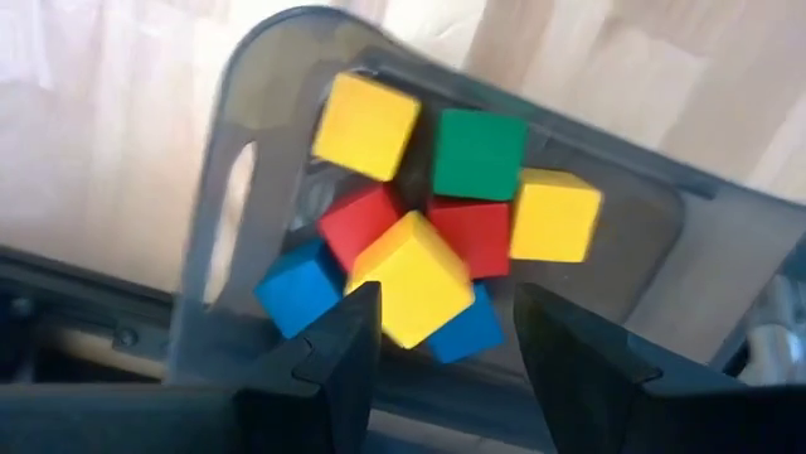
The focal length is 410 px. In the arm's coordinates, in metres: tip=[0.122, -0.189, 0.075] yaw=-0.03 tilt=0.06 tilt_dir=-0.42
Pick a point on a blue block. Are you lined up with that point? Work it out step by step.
Blue block: pixel (469, 334)
Spot straight below the gripper: (431, 255)
Gap right in the image ≈ 0.019 m
Gap up in the image ≈ -0.046 m
Image right, in the arm's axes = (cos(yaw), sin(yaw)) = (cos(-0.03), sin(-0.03)) = (1.000, -0.030)
Image up, in the arm's axes = (-sin(yaw), cos(yaw)) = (0.030, 1.000)
Move = gap right × image right + gap up × image up = 0.019 × (1.000, -0.030) + (-0.046) × (0.030, 1.000) = (0.018, -0.047) m
Goal = tip + move = (0.122, -0.189) + (0.018, -0.047) = (0.140, -0.236) m
Length of the move = √(0.018² + (-0.047)²) = 0.050 m
Lined up (within 0.02 m)? 0.050 ≥ 0.02, so no
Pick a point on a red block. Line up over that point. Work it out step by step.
Red block: pixel (471, 221)
Spot straight below the gripper: (431, 255)
Gap right in the image ≈ 0.017 m
Gap up in the image ≈ 0.007 m
Image right, in the arm's axes = (cos(yaw), sin(yaw)) = (cos(-0.03), sin(-0.03)) = (1.000, -0.030)
Image up, in the arm's axes = (-sin(yaw), cos(yaw)) = (0.030, 1.000)
Move = gap right × image right + gap up × image up = 0.017 × (1.000, -0.030) + 0.007 × (0.030, 1.000) = (0.017, 0.006) m
Goal = tip + move = (0.122, -0.189) + (0.017, 0.006) = (0.139, -0.183) m
Length of the move = √(0.017² + 0.006²) = 0.018 m
Lined up already (within 0.02 m)? 0.018 < 0.02, so yes
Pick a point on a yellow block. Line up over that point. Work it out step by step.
Yellow block: pixel (370, 112)
Spot straight below the gripper: (431, 255)
Gap right in the image ≈ -0.019 m
Gap up in the image ≈ 0.044 m
Image right, in the arm's axes = (cos(yaw), sin(yaw)) = (cos(-0.03), sin(-0.03)) = (1.000, -0.030)
Image up, in the arm's axes = (-sin(yaw), cos(yaw)) = (0.030, 1.000)
Move = gap right × image right + gap up × image up = -0.019 × (1.000, -0.030) + 0.044 × (0.030, 1.000) = (-0.018, 0.045) m
Goal = tip + move = (0.122, -0.189) + (-0.018, 0.045) = (0.104, -0.144) m
Length of the move = √((-0.018)² + 0.045²) = 0.048 m
Lined up already (within 0.02 m)? 0.048 ≥ 0.02, so no
